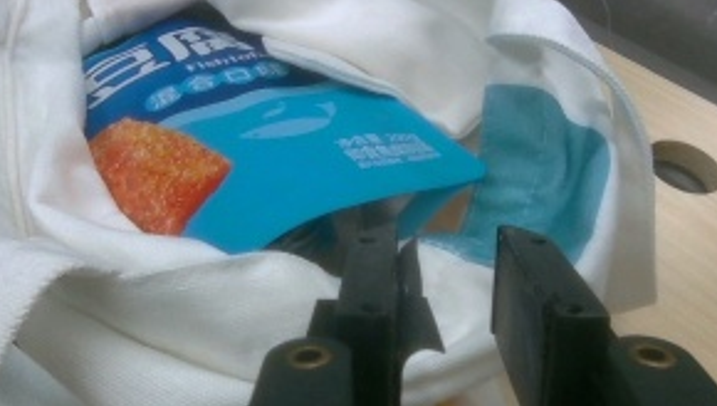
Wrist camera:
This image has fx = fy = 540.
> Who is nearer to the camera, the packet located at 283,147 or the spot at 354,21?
The packet located at 283,147 is closer to the camera.
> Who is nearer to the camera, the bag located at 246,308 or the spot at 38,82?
The bag located at 246,308 is closer to the camera.
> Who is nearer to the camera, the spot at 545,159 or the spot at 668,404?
The spot at 668,404 is closer to the camera.
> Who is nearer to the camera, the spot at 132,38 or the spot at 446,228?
The spot at 446,228 is closer to the camera.
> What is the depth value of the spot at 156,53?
About 0.247 m.
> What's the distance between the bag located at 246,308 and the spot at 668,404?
The distance is about 0.088 m.
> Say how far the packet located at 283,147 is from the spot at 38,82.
About 0.116 m apart.
